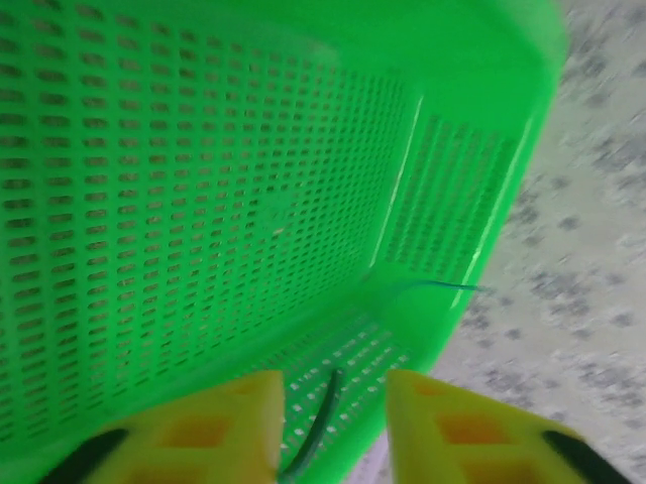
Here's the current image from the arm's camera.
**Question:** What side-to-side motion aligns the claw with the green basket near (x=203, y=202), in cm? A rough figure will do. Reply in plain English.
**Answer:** My estimate is 6 cm to the left.

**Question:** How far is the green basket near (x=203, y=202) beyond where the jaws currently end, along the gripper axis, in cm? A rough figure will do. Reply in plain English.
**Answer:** Approx. 10 cm.

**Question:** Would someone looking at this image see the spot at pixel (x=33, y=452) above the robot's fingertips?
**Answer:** No.

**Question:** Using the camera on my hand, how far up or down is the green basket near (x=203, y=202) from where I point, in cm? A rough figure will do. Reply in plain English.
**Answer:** 1 cm up in the wrist view.

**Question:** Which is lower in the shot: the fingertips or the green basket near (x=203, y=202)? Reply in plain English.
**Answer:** In the shot, the fingertips appear lower than the green basket near (x=203, y=202).

